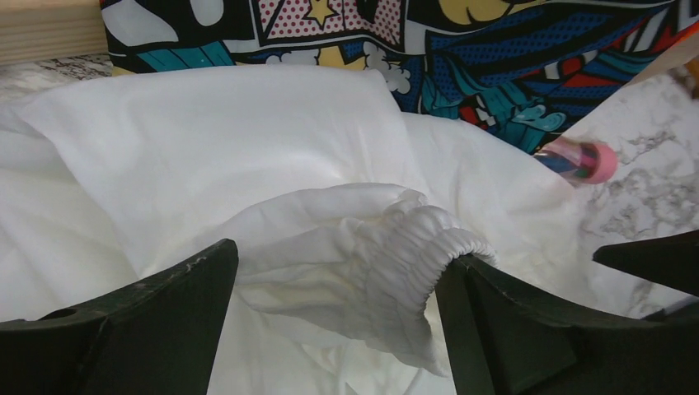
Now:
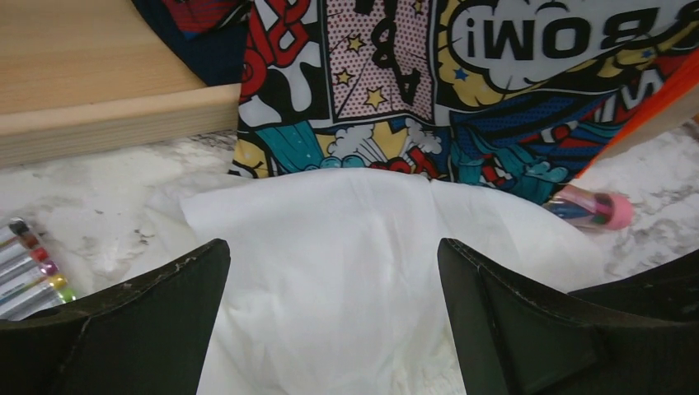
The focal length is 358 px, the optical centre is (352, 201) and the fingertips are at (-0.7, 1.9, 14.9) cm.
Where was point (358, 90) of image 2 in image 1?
out of view
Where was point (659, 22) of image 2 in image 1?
out of view
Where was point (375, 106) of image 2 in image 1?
[320, 22]
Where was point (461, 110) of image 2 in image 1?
[442, 30]
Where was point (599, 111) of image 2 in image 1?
[634, 35]
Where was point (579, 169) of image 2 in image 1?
[580, 116]
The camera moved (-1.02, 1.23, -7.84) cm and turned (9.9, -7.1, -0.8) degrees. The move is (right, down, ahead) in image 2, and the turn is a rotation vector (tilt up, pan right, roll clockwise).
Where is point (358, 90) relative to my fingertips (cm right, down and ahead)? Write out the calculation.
In image 1: out of view, so can't triangulate
Estimated depth ≈ 30.1 cm
Right of the camera = (x - centre x) · depth / focal length = (358 - 352) · 30.1 / 358 = 0.5 cm
Down from the camera = (y - centre y) · depth / focal length = (90 - 201) · 30.1 / 358 = -9.3 cm
From the fingertips = (right, down, depth) - fingertips = (0.5, -9.3, 30.1) - (-0.7, 1.9, 14.9) = (1.2, -11.2, 15.2) cm
Between the fingers? no
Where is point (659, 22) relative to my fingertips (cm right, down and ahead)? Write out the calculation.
In image 1: out of view, so can't triangulate
Estimated depth ≈ 17.3 cm
Right of the camera ≈ 15.0 cm
Down from the camera ≈ -8.8 cm
From the fingertips = (right, down, depth) - fingertips = (15.0, -8.8, 17.3) - (-0.7, 1.9, 14.9) = (15.7, -10.7, 2.4) cm
Between the fingers? no
